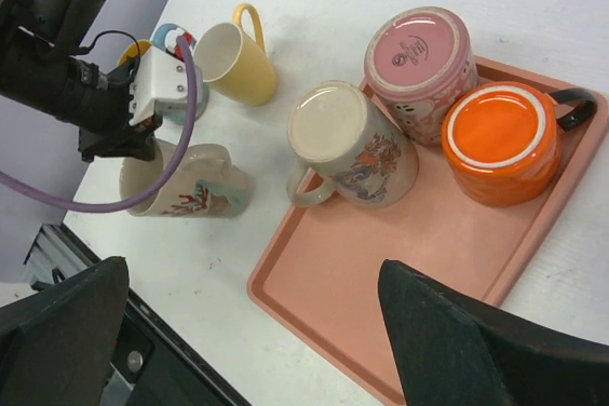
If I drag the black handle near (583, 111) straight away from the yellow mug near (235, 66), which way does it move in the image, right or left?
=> Right
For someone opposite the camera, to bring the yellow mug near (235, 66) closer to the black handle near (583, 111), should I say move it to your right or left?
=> Left
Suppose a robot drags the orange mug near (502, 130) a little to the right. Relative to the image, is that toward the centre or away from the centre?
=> Away from the centre
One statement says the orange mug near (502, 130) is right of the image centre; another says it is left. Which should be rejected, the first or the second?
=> The second
